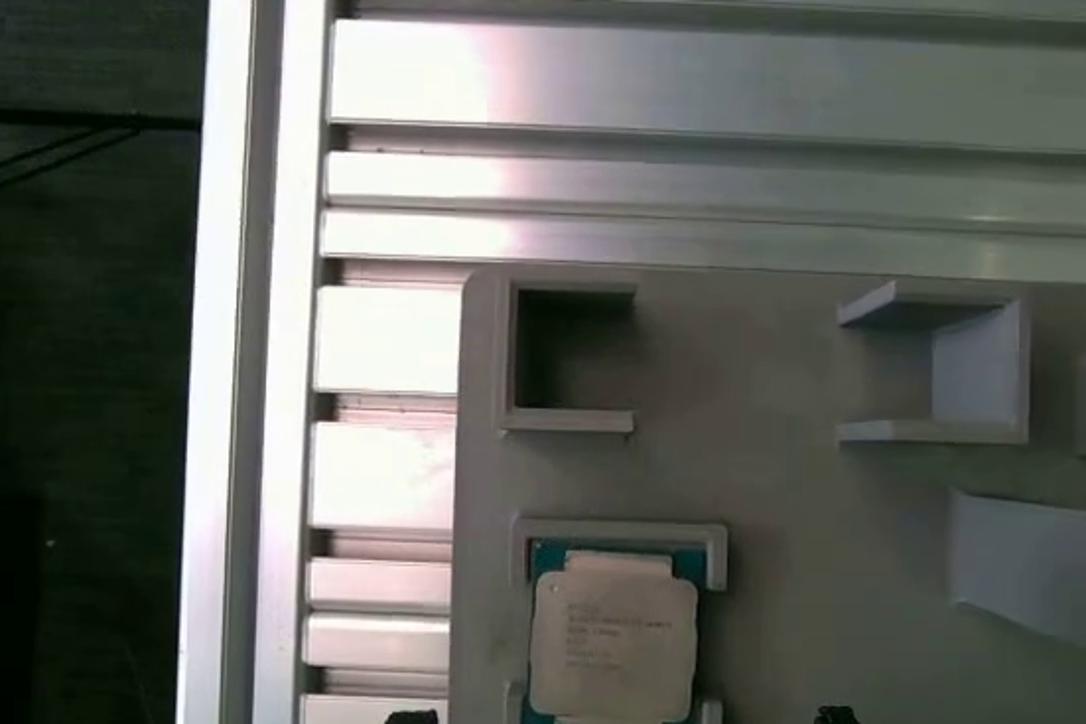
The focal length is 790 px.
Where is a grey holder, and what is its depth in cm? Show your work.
Pixel: (972, 330)
Endpoints: (931, 440), (934, 282)
Apparent span = √((934 − 931)² + (440 − 282)²) = 158 px
Real span ≈ 3.7 cm
Depth = focal length × real span / apparent span = 790 × 3.7 / 158 = 18.5 cm
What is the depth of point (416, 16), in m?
0.234
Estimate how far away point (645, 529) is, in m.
0.209
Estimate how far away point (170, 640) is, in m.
1.068
